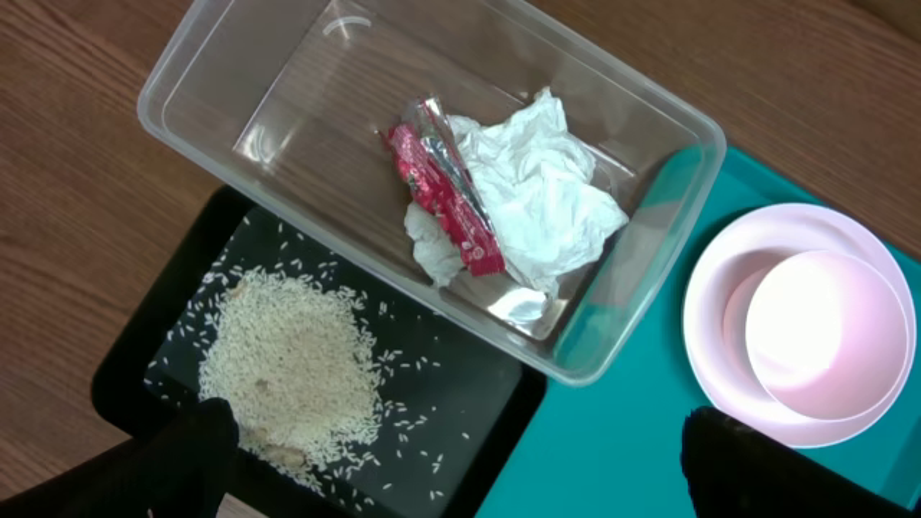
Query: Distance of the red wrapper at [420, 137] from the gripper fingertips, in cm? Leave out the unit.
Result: 25.7
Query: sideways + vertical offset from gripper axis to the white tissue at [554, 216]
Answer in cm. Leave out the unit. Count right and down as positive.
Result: [6.8, 5.1]
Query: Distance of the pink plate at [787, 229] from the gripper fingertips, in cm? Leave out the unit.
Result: 38.5
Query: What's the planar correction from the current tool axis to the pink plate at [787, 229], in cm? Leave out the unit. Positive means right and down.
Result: [26.1, 6.9]
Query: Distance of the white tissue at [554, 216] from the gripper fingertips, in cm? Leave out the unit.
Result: 27.0
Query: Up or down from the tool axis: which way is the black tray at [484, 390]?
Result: down
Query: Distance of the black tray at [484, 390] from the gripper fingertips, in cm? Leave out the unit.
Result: 27.6
